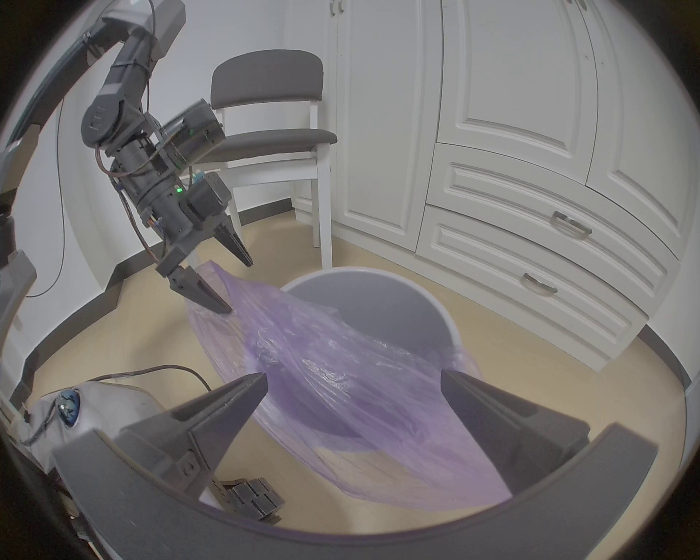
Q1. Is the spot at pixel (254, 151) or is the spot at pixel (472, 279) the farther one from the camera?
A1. spot at pixel (472, 279)

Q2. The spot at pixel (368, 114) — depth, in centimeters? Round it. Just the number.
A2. 50

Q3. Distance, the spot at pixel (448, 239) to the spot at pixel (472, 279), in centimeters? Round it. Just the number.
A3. 15

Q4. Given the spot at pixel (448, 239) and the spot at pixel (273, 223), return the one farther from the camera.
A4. spot at pixel (273, 223)

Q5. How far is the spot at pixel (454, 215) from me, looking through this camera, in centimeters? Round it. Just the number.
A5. 49

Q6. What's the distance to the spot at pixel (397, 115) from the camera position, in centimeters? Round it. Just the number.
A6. 45

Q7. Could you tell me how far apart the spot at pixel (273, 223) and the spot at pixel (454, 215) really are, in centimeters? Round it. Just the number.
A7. 100

